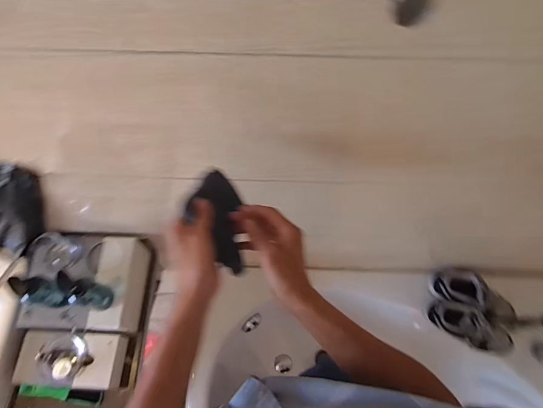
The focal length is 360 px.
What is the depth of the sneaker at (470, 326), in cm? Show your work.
Edge pixels: (426, 311), (512, 340)
Real size across the line of sight ≈ 27.6 cm
Apparent size = √((512 − 426)² + (340 − 311)²) = 91 px
Depth = focal length × real size / apparent size = 360 × 27.6 / 91 = 109.2 cm
